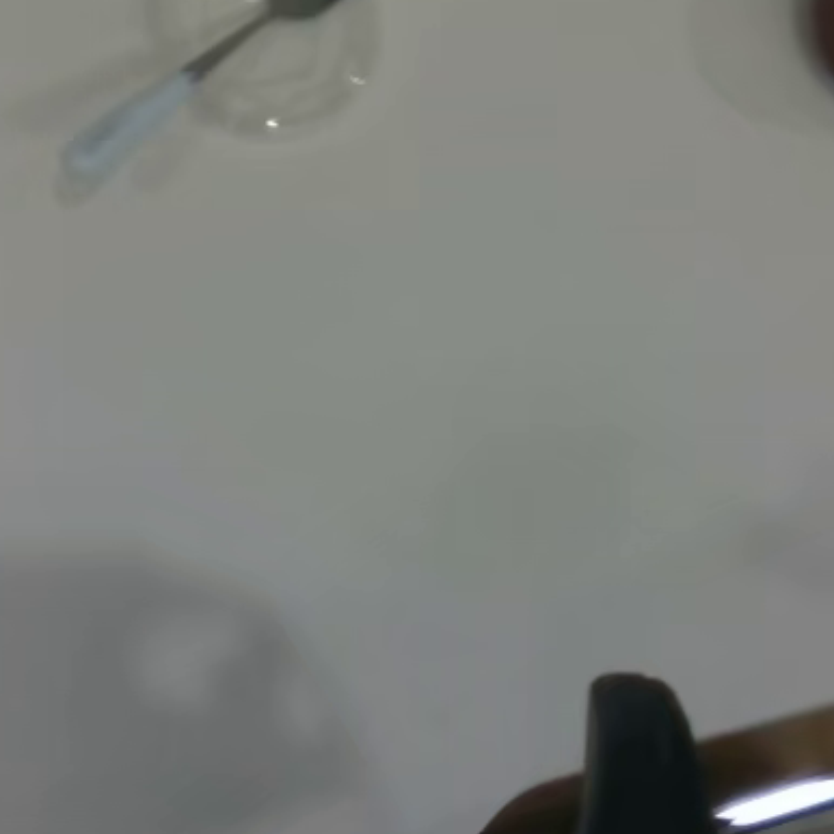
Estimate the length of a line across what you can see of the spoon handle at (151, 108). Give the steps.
Physical size ≈ 10.0 cm
Opposite edges: (67, 176), (268, 15)
Apparent size = √((268 - 67)² + (176 - 15)²) = 258 px
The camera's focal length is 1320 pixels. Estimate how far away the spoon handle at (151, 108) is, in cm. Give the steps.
Distance = focal length · physical size / apparent size = 1320 · 10.0 / 258 = 51.2 cm
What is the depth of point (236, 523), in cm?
50.6
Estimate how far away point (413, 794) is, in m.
0.515
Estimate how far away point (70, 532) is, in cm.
49.2
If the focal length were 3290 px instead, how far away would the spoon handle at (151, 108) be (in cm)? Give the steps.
Distance = focal length · physical size / apparent size = 3290 · 10.0 / 258 = 127.5 cm
